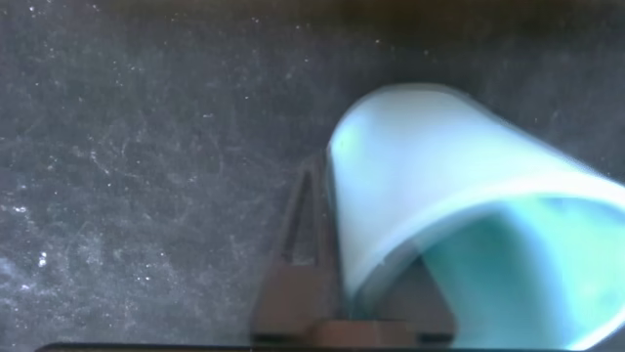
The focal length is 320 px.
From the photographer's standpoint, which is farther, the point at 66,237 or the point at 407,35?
the point at 66,237

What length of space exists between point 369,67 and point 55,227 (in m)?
0.179

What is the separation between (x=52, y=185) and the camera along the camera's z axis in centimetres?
15.3

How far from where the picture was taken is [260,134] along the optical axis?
0.150 meters

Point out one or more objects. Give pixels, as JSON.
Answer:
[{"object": "cup", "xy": [440, 167]}]

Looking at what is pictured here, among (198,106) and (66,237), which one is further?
(66,237)

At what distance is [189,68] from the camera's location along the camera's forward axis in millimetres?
132

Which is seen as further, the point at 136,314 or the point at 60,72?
the point at 136,314

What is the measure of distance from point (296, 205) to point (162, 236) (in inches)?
3.03

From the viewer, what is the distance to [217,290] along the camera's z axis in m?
0.205

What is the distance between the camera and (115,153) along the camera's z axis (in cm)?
14.8

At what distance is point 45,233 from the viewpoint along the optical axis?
167mm

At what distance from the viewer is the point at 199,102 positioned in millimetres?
139

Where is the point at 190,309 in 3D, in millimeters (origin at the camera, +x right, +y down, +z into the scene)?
(-80, 87, 212)

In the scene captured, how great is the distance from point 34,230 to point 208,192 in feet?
0.311

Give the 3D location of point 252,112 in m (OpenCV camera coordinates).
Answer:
(-0.026, -0.030, 0.144)

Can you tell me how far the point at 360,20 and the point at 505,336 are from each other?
0.413 feet

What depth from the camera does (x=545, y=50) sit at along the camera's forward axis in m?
0.143
